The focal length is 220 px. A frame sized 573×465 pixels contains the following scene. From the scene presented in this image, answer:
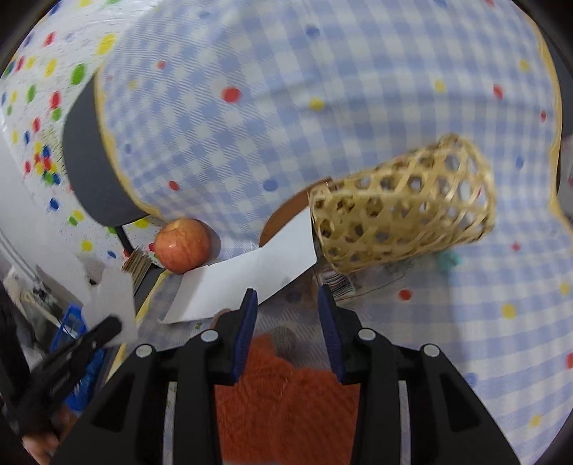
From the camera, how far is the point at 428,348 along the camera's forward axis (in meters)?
0.06

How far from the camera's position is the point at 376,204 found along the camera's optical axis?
125 mm

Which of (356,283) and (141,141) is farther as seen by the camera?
(141,141)

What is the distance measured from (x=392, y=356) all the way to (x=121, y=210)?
0.38 metres

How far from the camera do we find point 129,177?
0.761ft

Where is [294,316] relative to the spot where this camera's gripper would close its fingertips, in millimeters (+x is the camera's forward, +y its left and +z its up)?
(44, -6, -24)

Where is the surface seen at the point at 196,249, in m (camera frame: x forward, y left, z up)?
(0.266, 0.114, -0.011)

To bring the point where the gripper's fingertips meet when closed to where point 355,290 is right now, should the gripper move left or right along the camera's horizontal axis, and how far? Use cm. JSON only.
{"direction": "right", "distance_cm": 5.2}

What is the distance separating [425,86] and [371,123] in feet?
0.21

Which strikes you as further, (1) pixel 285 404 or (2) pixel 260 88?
(2) pixel 260 88

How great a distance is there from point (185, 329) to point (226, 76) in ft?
0.80

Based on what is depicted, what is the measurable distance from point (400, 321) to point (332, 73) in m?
0.20

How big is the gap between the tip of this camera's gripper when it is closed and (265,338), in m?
0.04

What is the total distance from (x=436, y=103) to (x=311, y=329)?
0.22 metres

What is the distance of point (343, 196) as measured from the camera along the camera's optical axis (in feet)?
0.43

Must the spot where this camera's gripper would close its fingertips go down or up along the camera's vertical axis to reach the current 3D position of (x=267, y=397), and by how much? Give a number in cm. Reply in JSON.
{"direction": "down", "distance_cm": 5.2}

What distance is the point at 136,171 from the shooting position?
0.22 m

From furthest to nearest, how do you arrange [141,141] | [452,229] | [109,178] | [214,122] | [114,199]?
[114,199] → [109,178] → [141,141] → [214,122] → [452,229]

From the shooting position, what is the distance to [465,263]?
14.3 centimetres

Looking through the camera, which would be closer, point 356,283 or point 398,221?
point 398,221

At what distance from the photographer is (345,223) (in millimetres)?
130

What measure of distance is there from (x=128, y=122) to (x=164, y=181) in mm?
93

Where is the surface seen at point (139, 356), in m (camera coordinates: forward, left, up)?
(0.059, 0.053, -0.042)

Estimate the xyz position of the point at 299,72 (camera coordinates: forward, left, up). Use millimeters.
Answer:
(140, -11, 137)

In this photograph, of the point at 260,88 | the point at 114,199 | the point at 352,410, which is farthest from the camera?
the point at 114,199

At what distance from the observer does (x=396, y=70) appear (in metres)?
0.12

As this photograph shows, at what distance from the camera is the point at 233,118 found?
0.17m
